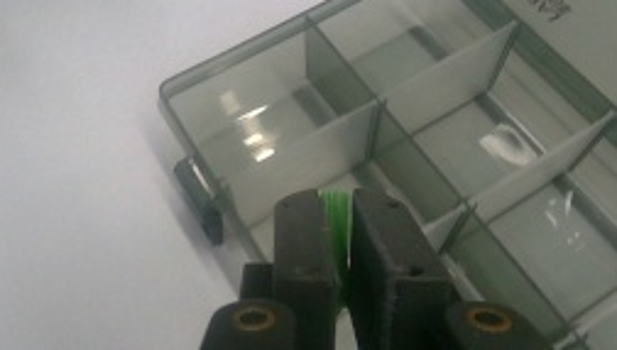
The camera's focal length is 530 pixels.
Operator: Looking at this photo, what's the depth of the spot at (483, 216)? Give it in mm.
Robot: That's 196 mm.
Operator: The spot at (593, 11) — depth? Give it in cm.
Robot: Depth: 25.7 cm.
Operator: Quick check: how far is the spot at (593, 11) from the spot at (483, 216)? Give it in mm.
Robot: About 129 mm.
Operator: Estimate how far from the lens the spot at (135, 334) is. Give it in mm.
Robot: The spot at (135, 334) sits about 193 mm away.
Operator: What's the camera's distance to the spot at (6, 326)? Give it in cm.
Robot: Approximately 19.4 cm.
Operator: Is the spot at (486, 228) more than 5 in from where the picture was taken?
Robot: Yes
